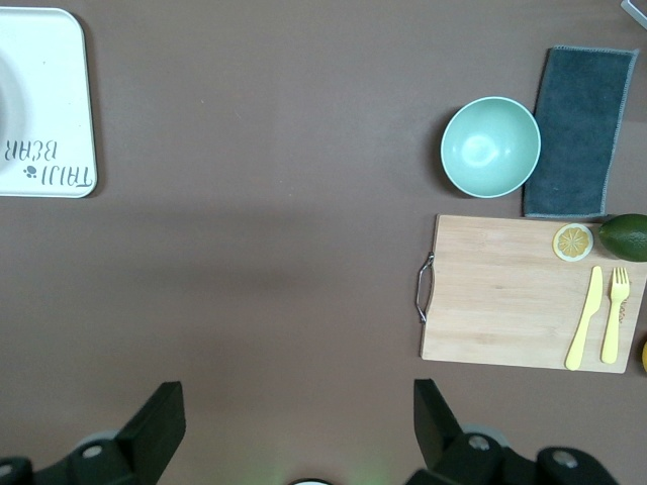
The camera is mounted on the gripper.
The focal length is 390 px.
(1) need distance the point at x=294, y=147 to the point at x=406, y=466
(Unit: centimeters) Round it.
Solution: about 58 centimeters
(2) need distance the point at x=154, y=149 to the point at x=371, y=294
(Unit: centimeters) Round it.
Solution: about 40 centimeters
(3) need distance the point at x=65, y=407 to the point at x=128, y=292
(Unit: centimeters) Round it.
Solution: about 26 centimeters
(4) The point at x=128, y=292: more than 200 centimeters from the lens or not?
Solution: no
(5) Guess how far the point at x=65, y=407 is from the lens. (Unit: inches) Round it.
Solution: about 27 inches
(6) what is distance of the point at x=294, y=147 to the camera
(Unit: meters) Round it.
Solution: about 0.58 meters
